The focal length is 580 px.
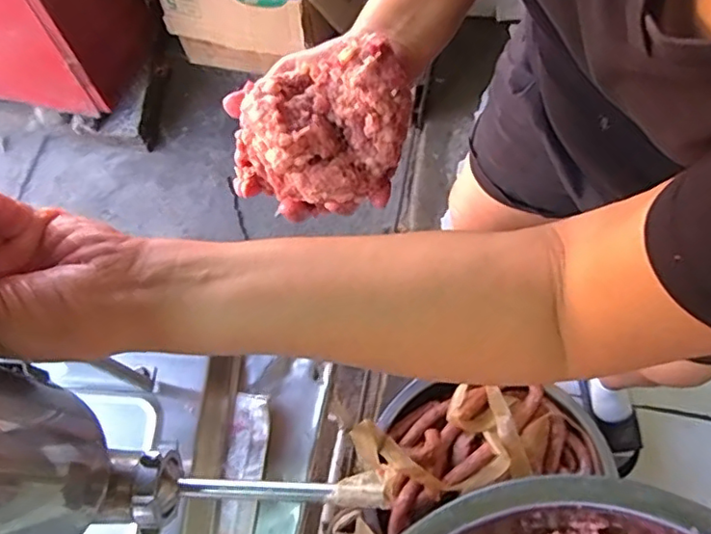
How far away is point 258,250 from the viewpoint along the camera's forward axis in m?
0.313

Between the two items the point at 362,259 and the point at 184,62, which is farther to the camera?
the point at 184,62

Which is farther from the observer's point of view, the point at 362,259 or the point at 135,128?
the point at 135,128

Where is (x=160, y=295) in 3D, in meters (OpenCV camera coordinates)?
(-0.096, 0.014, 0.285)

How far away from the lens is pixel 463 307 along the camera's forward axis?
11.56 inches

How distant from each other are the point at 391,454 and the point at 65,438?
27.36 inches

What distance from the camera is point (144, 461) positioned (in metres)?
0.470

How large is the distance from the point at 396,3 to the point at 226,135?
1146mm

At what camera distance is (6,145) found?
1.528 meters

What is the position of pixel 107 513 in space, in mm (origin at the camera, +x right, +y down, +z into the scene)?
(-199, 198, 467)

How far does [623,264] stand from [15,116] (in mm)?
1622

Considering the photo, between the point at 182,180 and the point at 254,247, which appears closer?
the point at 254,247

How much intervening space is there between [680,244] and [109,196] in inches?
57.54

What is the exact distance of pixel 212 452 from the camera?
1.873ft

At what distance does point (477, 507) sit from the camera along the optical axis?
64.9 centimetres

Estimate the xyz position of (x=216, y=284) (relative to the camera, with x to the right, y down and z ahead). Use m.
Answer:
(-0.070, 0.009, 0.292)

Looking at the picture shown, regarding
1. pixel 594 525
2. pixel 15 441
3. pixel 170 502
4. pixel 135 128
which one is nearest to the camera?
pixel 15 441

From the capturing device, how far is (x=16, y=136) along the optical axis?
1.510 m

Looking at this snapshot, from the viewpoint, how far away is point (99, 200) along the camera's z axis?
1.464 meters

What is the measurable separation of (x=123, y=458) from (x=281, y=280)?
287mm

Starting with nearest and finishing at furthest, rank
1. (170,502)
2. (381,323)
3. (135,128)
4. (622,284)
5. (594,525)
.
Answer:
(622,284), (381,323), (170,502), (594,525), (135,128)

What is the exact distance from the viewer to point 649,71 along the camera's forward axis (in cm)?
23.5

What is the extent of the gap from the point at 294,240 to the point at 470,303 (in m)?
0.101
